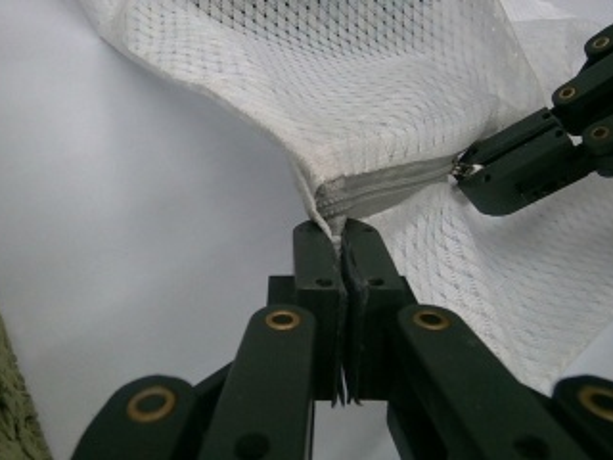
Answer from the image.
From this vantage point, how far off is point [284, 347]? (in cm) I'd estimate 6.0 cm.
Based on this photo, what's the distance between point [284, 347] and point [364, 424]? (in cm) Just about 9.6 cm.
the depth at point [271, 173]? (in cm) It's about 19.8 cm away.
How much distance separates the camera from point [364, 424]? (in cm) Roughly 14.0 cm.
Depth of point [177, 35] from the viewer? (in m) Its depth is about 0.171 m.
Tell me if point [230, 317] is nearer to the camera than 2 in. No
